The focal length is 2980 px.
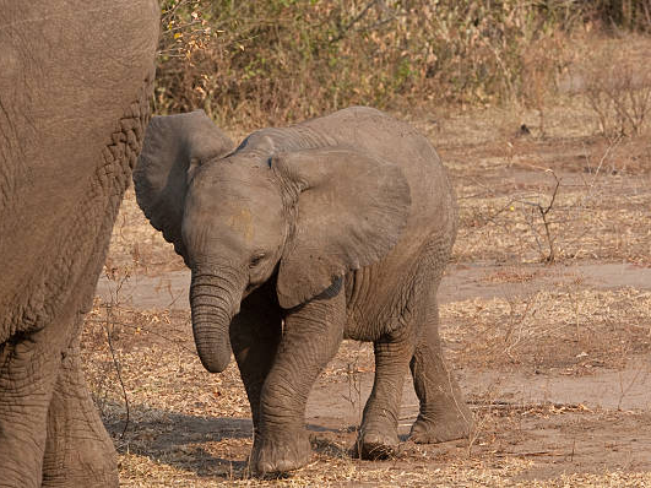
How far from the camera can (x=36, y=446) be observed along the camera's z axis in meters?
8.05

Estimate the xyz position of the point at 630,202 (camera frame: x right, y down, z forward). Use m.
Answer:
(2.35, -0.32, 22.93)

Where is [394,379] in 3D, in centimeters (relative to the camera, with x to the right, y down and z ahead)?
(28, 55, 1214)

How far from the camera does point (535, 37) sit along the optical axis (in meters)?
36.5

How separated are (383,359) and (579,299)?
4.85 meters

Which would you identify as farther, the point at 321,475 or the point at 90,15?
the point at 321,475

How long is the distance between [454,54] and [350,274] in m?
22.7

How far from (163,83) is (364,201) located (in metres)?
18.8

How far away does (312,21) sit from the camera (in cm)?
3098

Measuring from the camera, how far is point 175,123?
11.8 meters

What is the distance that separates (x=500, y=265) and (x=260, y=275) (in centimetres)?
865

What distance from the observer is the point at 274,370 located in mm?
11031

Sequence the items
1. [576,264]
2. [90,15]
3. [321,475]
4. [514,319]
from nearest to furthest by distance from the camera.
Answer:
[90,15] < [321,475] < [514,319] < [576,264]

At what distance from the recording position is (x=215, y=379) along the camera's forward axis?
47.3ft

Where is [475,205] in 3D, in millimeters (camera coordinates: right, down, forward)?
(1164, -300, 23158)

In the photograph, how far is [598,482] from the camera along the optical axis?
34.2ft

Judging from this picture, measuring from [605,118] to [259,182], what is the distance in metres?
19.5

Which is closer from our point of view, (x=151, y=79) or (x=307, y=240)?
(x=151, y=79)

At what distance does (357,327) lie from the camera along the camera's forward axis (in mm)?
12164

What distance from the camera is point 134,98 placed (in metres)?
7.35

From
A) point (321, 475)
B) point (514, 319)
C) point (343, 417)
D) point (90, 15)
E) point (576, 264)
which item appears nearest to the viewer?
point (90, 15)

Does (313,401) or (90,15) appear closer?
(90,15)

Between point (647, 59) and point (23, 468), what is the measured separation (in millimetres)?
32693
